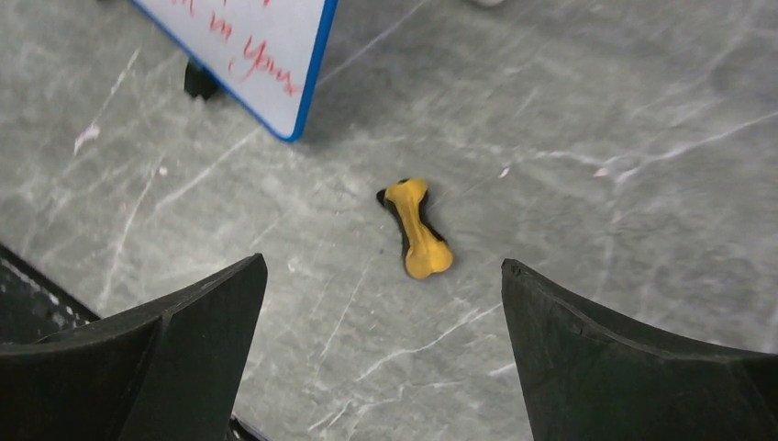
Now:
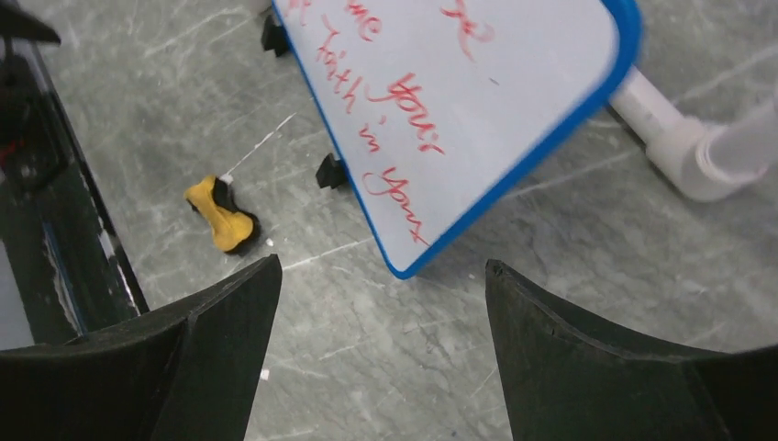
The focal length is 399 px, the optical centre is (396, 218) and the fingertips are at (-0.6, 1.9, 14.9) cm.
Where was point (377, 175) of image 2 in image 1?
[240, 58]
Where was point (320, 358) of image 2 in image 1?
[250, 247]
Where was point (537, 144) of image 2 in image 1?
out of view
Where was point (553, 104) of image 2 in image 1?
out of view
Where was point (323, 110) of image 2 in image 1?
[168, 29]
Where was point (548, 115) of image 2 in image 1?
out of view
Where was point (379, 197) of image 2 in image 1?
[248, 78]
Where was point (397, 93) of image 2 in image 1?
out of view
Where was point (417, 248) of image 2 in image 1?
[295, 101]
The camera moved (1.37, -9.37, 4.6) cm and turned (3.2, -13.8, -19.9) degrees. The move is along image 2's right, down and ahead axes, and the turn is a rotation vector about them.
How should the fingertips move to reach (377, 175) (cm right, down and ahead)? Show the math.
In image 1: (240, 58)
Lens distortion: small
With the camera's turn undone = (240, 58) rotated by (-3.2, 13.8, 19.9) degrees = (398, 65)
Parallax in y = 65 - 175 = -110 px
Pixels from centre = 65 - 218 = -153 px
Depth = (focal length × move down - pixels from centre × move ahead) / parallax = (399 × (-9.37) - (-153) × 4.6) / (-110) = (-3738.63 - (-703.8)) / (-110) = -3034.83 / (-110) = 27.6 cm
Right of the camera = (x - centre x) × depth / focal length = (377 - 396) × 27.6 / 399 = -1.3 cm
Down from the camera = (y - centre y) × depth / focal length = (175 - 218) × 27.6 / 399 = -3.0 cm
Offset = (right, down, depth) - fingertips = (-1.3, -3.0, 27.6) - (-0.6, 1.9, 14.9) = (-0.7, -4.9, 12.7) cm
Between the fingers? no
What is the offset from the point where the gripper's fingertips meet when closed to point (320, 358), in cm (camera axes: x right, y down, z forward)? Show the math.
In image 1: (250, 247)
Lens distortion: small
With the camera's turn undone = (250, 247) rotated by (-3.2, 13.8, 19.9) degrees = (345, 234)
Parallax in y = 234 - 358 = -124 px
Pixels from centre = 234 - 218 = 16 px
Depth = (focal length × move down - pixels from centre × move ahead) / parallax = (399 × (-9.37) - 16 × 4.6) / (-124) = (-3738.63 - 73.6) / (-124) = -3812.23 / (-124) = 30.7 cm
Right of the camera = (x - centre x) × depth / focal length = (320 - 396) × 30.7 / 399 = -5.8 cm
Down from the camera = (y - centre y) × depth / focal length = (358 - 218) × 30.7 / 399 = 10.8 cm
Offset = (right, down, depth) - fingertips = (-5.8, 10.8, 30.7) - (-0.6, 1.9, 14.9) = (-5.2, 8.9, 15.8) cm
Between the fingers? no
